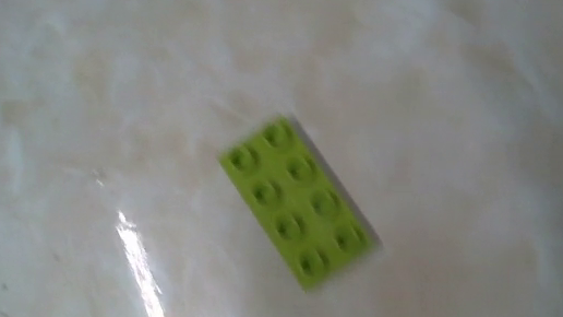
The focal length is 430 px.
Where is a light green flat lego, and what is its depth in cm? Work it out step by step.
Position in the image: (298, 204)
Edges: (253, 133), (344, 268)
Size in pixels = √((344 − 253)² + (268 − 133)²) = 163 px
Physical size ≈ 6.4 cm
Distance from the camera = focal length × physical size ÷ size in pixels = 430 × 6.4 ÷ 163 = 16.9 cm
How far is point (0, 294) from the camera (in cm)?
17.9
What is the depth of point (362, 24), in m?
0.18
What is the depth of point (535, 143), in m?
0.17
